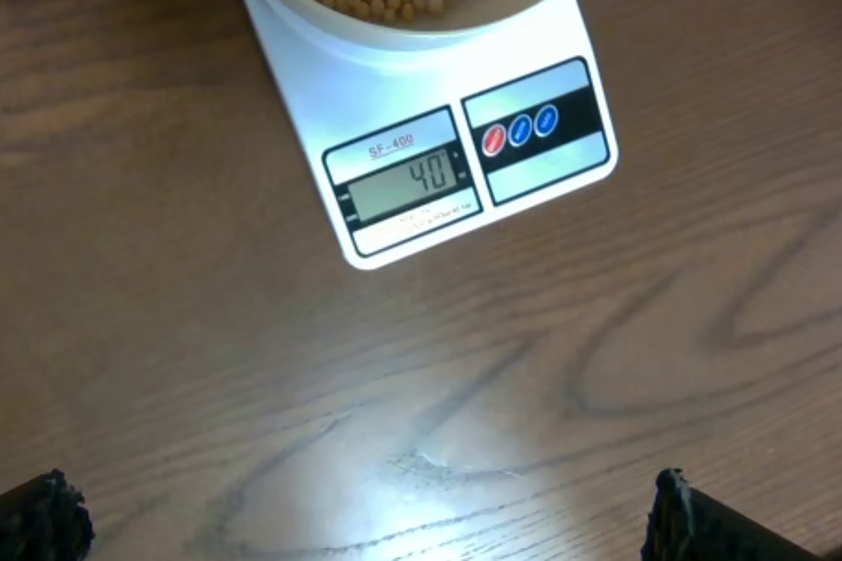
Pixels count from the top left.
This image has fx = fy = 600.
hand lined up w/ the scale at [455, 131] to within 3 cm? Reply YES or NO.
NO
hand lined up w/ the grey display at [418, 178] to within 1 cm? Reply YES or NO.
NO
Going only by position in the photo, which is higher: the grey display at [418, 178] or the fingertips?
the grey display at [418, 178]
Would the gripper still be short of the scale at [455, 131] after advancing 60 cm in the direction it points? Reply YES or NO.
NO
